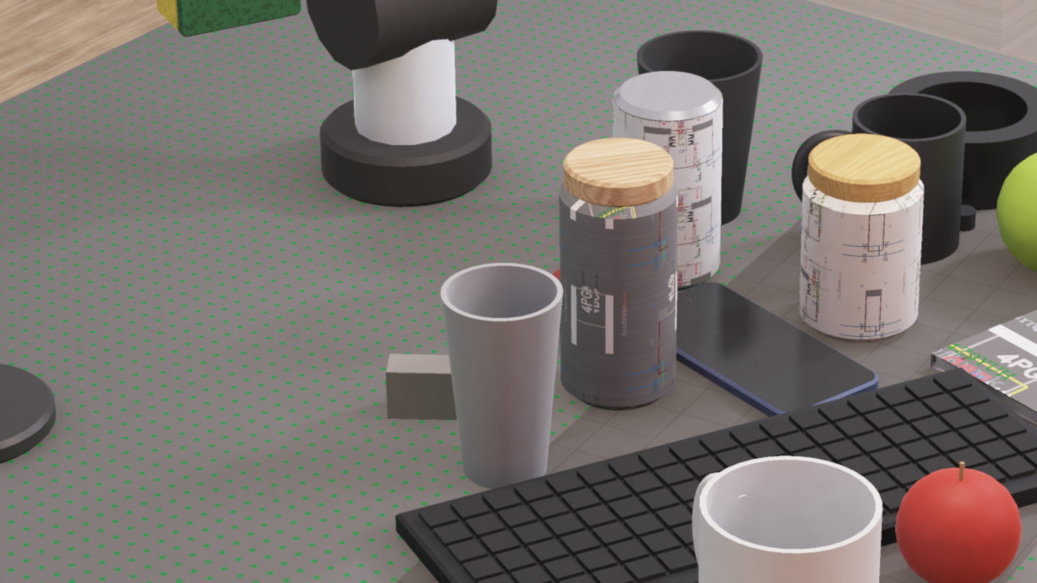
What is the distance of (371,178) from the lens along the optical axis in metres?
2.136

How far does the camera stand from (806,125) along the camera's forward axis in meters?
2.245

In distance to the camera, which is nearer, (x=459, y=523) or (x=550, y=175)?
(x=459, y=523)

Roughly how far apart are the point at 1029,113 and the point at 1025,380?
282mm

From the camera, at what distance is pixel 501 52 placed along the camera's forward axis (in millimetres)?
2357

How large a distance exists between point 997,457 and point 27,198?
68.9cm

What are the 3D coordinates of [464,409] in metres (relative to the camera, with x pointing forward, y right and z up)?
(1.821, -0.030, -0.065)

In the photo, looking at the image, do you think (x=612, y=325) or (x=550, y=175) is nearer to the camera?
(x=612, y=325)

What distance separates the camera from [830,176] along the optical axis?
1934 mm

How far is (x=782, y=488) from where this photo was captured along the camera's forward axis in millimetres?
1662

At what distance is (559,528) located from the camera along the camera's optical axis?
5.813ft

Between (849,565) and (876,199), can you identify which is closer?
(849,565)

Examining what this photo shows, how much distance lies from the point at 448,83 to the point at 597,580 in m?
0.511

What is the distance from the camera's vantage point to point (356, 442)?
1.887 meters

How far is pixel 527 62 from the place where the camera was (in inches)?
92.16

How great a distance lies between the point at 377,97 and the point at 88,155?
0.216 metres

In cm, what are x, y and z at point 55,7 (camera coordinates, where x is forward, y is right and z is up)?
(446.8, -62.2, 38.2)
